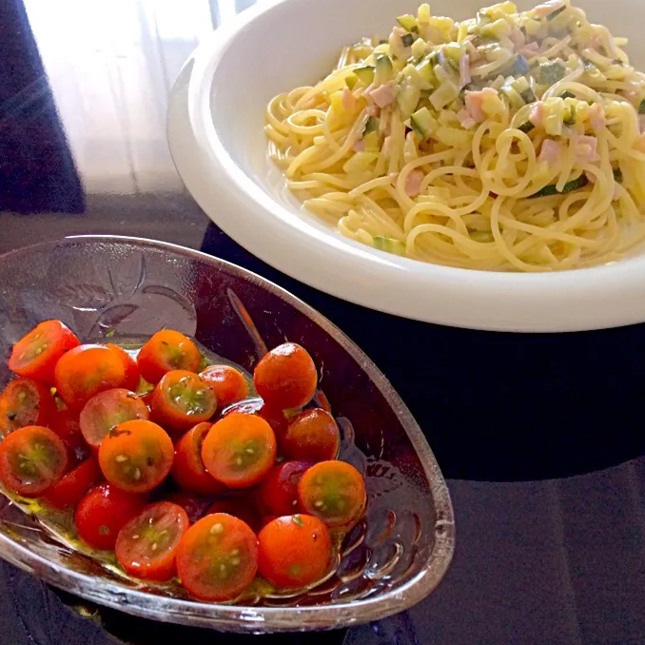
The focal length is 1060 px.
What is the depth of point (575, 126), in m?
0.493
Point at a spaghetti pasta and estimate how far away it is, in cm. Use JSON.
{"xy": [490, 142], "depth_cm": 50.8}
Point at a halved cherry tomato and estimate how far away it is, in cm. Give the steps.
Location: (218, 557)
Edges: (202, 598), (233, 517)
Apparent span = √((233 − 202)² + (598 − 517)²) = 87 px
Real span ≈ 2.5 cm
Depth = focal length × real span / apparent span = 1060 × 2.5 / 87 = 30.5 cm
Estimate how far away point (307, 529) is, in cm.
31.5
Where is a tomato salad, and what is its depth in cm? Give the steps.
Location: (180, 458)
Edges: (0, 395), (357, 520)
Apparent span = √((357 − 0)² + (520 − 395)²) = 378 px
Real span ≈ 11.8 cm
Depth = focal length × real span / apparent span = 1060 × 11.8 / 378 = 33.1 cm
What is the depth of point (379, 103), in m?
0.519
